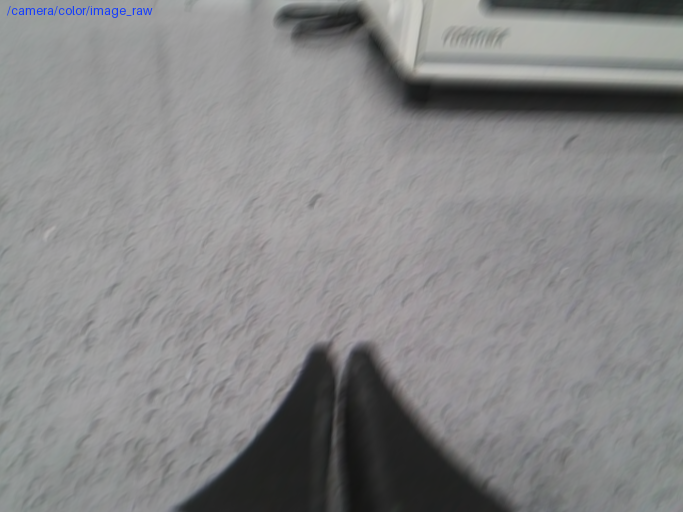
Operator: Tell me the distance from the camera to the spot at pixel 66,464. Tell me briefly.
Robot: 14.2 centimeters or so.
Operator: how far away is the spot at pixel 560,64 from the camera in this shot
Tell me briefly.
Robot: I'd estimate 34.2 centimeters.
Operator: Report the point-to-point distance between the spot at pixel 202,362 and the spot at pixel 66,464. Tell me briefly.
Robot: My estimate is 4.6 centimeters.
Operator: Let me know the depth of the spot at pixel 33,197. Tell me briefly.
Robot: Approximately 24.5 centimeters.
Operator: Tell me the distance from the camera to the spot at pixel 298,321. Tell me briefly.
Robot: I'd say 19.1 centimeters.
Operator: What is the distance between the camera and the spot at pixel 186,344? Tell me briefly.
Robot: The depth is 17.8 centimeters.
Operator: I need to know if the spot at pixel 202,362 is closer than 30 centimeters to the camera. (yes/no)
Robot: Yes.
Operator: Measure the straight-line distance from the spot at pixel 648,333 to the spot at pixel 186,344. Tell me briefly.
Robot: roughly 16.8 centimeters
